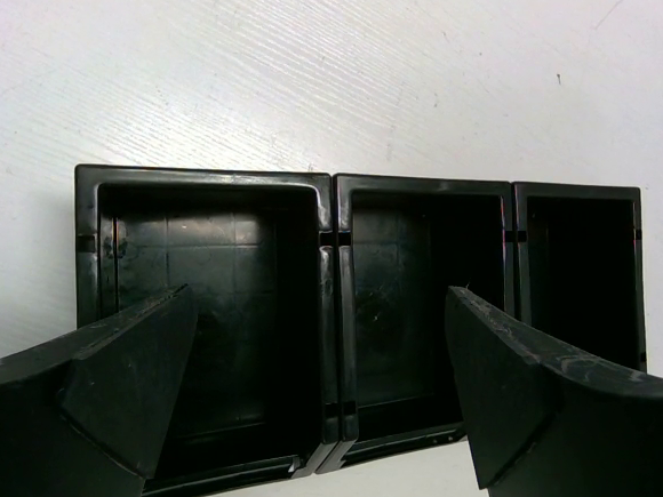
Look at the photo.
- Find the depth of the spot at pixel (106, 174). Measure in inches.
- 7.6in
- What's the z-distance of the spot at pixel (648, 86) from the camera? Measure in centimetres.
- 44.7cm
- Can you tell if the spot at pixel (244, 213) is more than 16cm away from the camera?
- yes
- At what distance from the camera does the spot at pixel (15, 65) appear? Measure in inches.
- 9.9in
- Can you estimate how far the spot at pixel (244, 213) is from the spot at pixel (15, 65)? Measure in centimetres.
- 15.2cm
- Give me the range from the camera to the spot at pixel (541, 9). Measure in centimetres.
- 39.6cm
